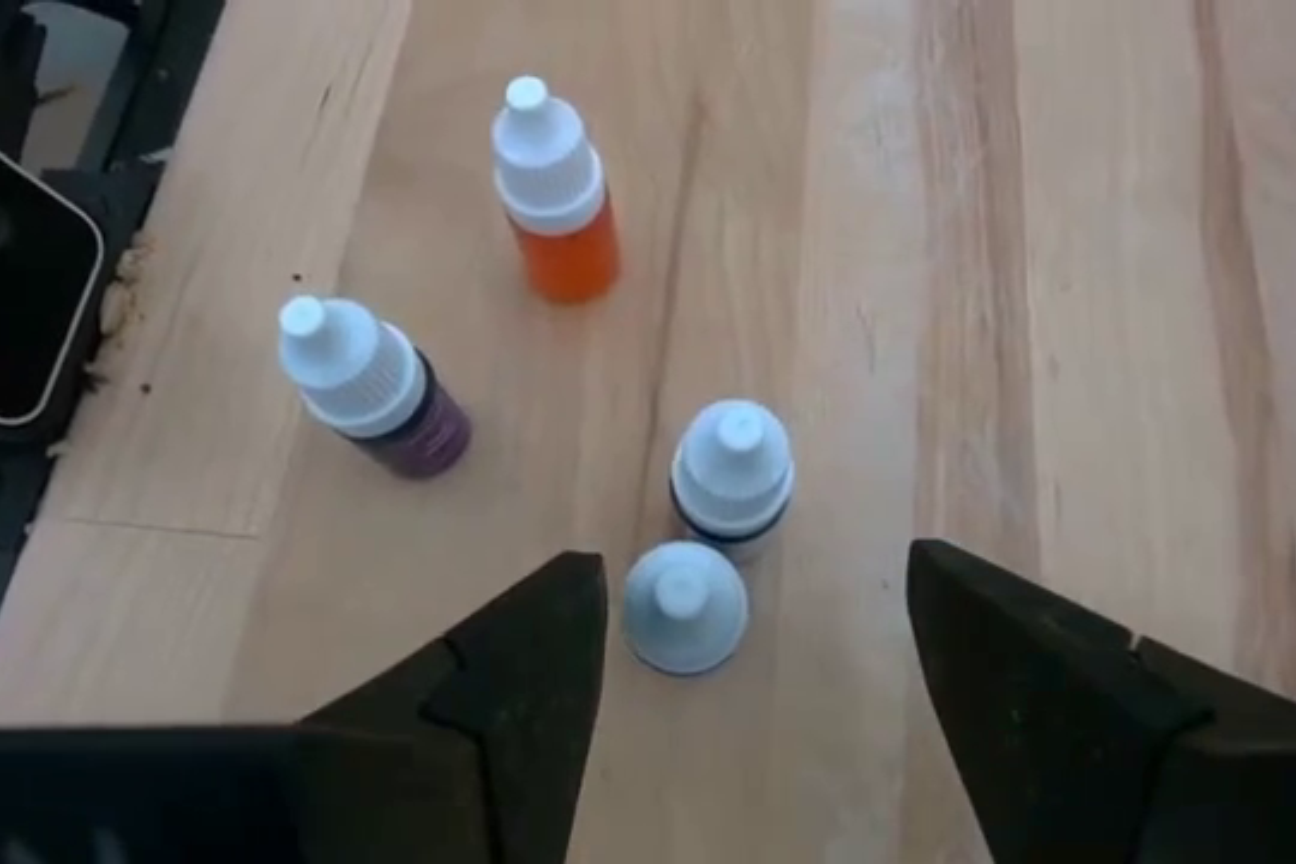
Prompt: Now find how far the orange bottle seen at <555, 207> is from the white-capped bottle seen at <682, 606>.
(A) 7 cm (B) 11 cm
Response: A

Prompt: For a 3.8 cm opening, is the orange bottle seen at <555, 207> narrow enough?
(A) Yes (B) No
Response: A

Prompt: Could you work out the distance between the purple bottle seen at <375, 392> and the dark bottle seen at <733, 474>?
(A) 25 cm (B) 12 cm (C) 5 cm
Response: C

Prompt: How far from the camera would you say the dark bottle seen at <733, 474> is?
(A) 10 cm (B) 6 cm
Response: A

